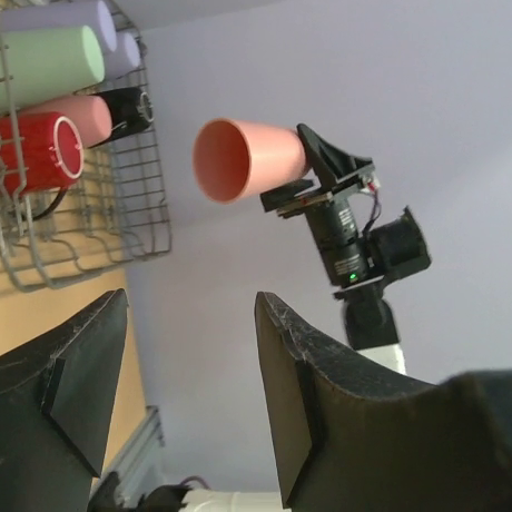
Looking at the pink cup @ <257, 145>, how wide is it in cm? 7.7
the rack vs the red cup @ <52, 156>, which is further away rack
